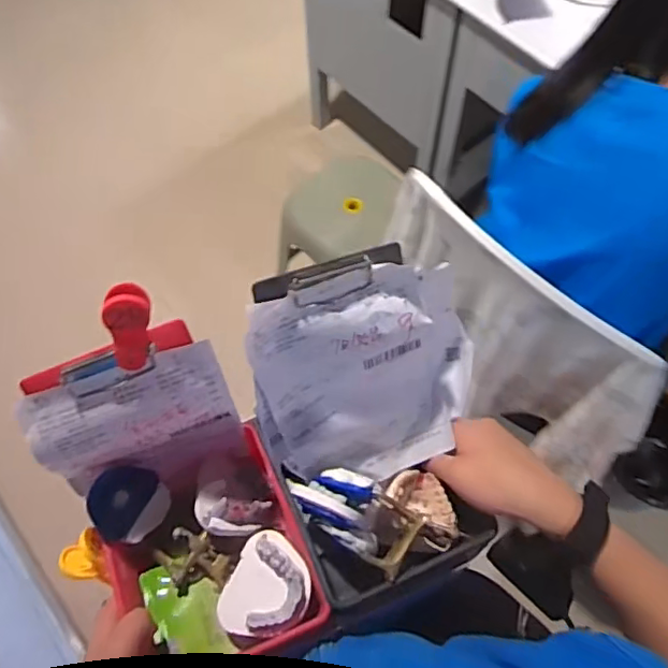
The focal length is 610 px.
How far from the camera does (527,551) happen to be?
1.604ft

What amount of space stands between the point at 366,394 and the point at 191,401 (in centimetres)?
14.5

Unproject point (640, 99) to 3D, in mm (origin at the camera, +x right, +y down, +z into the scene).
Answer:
(473, -362, 948)

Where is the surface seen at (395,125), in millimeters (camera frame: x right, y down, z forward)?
(197, -666, 1956)

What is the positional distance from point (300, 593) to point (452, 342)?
0.25 metres

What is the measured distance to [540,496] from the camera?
0.48 m

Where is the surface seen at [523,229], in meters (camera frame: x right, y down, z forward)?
(0.344, -0.190, 1.113)

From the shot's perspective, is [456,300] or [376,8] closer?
[456,300]

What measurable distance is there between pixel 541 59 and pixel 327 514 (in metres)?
1.25

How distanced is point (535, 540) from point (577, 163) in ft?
2.43

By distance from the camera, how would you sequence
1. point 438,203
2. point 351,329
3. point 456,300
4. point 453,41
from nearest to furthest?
point 351,329
point 438,203
point 456,300
point 453,41

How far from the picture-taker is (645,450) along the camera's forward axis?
1672 mm

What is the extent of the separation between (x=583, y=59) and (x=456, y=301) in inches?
16.71

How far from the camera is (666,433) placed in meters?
1.63

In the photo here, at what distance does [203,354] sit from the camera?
463 millimetres

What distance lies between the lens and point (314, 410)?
503 mm

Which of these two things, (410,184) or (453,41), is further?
(453,41)

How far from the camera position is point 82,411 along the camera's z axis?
1.483 ft

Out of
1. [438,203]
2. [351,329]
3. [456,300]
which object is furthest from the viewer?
[456,300]

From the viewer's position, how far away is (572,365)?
3.078ft

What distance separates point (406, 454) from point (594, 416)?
1.694 feet

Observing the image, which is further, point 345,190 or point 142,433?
point 345,190

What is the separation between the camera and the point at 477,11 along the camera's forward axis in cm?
139.0
